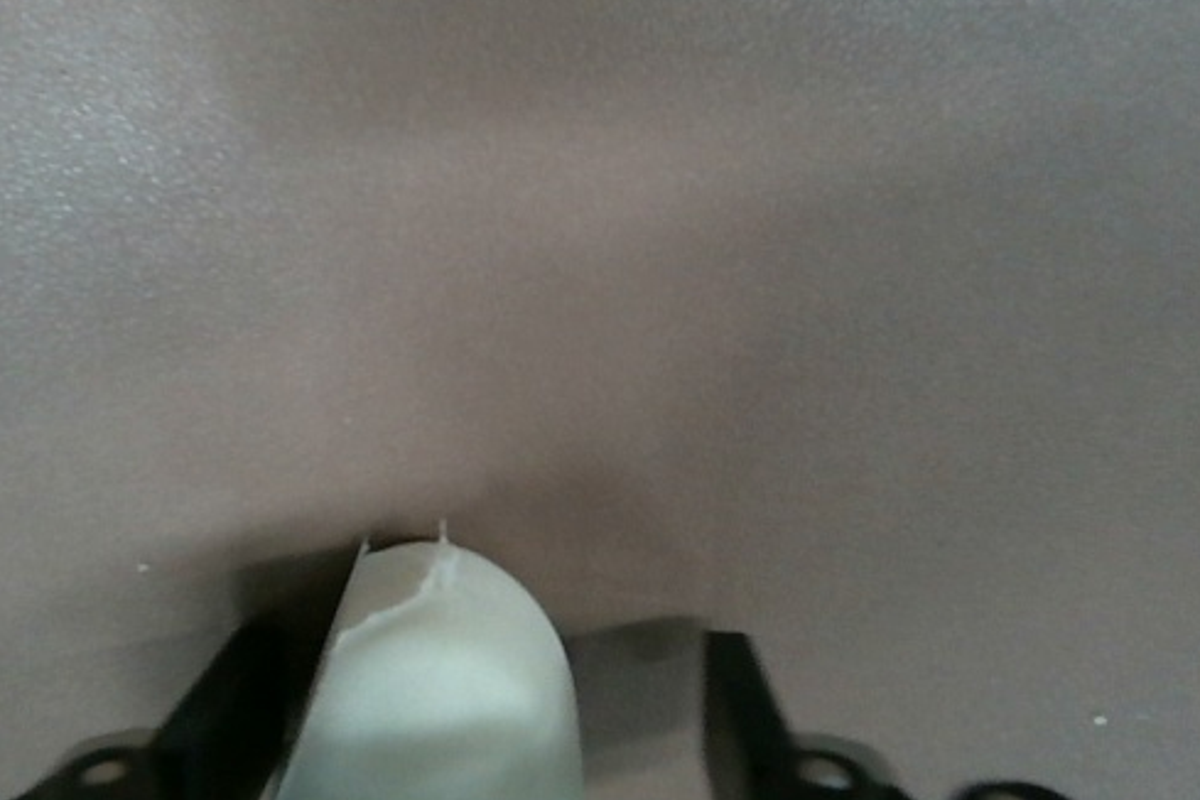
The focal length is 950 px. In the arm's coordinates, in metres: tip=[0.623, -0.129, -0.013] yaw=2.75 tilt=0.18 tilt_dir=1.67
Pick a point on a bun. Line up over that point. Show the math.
Bun: pixel (450, 754)
Going straight down, the gripper lands at: (492, 706)
Error right in the image: about -0.005 m
Error up in the image: about 0.024 m, after correcting for the viewing angle (in raw pixels, the point is below the landing spot)
Image right, in the arm's axes = (cos(yaw), sin(yaw)) = (cos(2.75), sin(2.75)) = (-0.924, 0.382)
Image up, in the arm's axes = (-sin(yaw), cos(yaw)) = (-0.382, -0.924)
Move = error right * image right + error up * image up = -0.005 * (-0.924, 0.382) + 0.024 * (-0.382, -0.924) = (-0.005, -0.024) m
New position = tip + move = (0.623, -0.129) + (-0.005, -0.024) = (0.618, -0.153) m
Distance to move = sqrt((-0.005)^2 + (-0.024)^2) = 0.025 m
Lined up already (within 0.02 m)? 0.025 >= 0.02, so no
